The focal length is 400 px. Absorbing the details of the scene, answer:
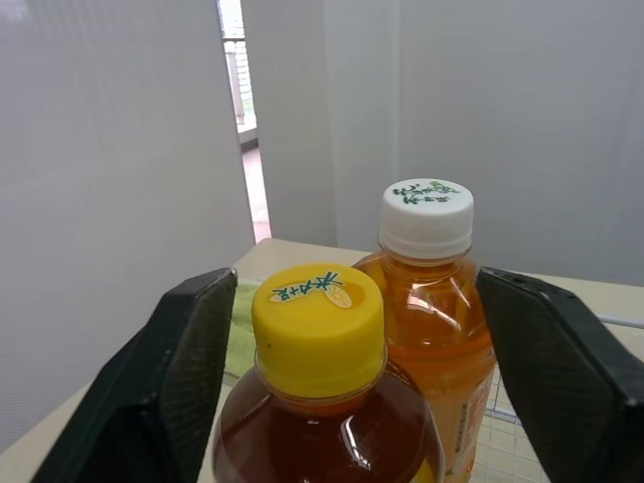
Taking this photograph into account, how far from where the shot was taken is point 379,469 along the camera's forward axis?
0.288 feet

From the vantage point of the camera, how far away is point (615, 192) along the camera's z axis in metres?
0.786

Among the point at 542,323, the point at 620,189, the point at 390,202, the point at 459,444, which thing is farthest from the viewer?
the point at 620,189

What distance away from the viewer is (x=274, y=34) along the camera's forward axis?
79.1 centimetres

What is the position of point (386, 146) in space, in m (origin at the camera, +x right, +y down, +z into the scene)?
(0.157, -0.234, 0.976)

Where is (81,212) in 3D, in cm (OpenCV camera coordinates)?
(-36.2, -4.3, 58.7)

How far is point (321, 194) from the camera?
87.9 centimetres

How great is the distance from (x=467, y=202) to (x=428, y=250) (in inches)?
0.76

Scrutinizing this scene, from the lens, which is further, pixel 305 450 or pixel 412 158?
pixel 412 158

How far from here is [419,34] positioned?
32.74 inches

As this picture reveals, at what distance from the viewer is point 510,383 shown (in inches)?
3.34

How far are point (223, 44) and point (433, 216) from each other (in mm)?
804

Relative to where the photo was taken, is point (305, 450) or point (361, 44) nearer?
point (305, 450)

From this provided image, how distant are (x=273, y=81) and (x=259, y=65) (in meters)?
0.046

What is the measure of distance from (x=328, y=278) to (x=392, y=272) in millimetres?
51

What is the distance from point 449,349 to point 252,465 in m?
0.073

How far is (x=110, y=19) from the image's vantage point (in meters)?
0.581

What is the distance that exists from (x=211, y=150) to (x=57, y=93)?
0.979ft

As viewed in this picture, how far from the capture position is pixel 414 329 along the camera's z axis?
132 mm

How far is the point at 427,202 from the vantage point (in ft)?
0.412

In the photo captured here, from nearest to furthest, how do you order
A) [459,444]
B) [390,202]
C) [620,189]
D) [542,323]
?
[542,323]
[390,202]
[459,444]
[620,189]

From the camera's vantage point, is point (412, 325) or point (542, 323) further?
point (412, 325)

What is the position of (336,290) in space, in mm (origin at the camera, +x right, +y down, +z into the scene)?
(3, 11, 87)
